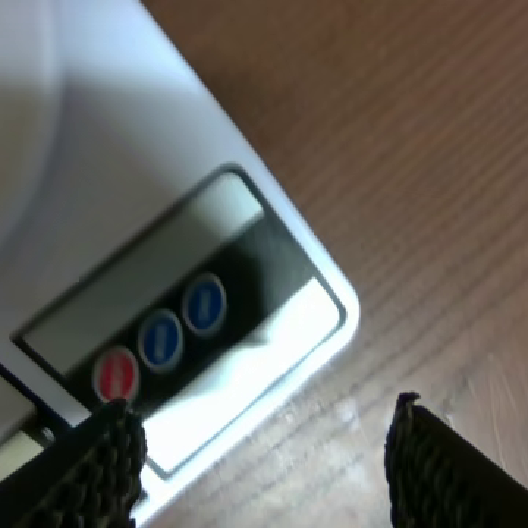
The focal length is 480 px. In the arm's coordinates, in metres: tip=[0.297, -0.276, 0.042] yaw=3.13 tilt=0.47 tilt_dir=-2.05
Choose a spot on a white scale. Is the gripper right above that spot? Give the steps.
White scale: pixel (128, 276)
Going straight down, the gripper lands at: (239, 384)
Offset right in the image ≈ -0.028 m
Offset up in the image ≈ 0.030 m
Image right, in the arm's axes = (cos(yaw), sin(yaw)) = (cos(3.13), sin(3.13)) = (-1.000, 0.012)
Image up, in the arm's axes = (-sin(yaw), cos(yaw)) = (-0.012, -1.000)
Move = offset right × image right + offset up × image up = -0.028 × (-1.000, 0.012) + 0.030 × (-0.012, -1.000) = (0.028, -0.030) m
Goal = tip + move = (0.297, -0.276) + (0.028, -0.030) = (0.325, -0.306) m
Length of the move = √(0.028² + (-0.030)²) = 0.041 m
Lined up (within 0.02 m)? 0.041 ≥ 0.02, so no
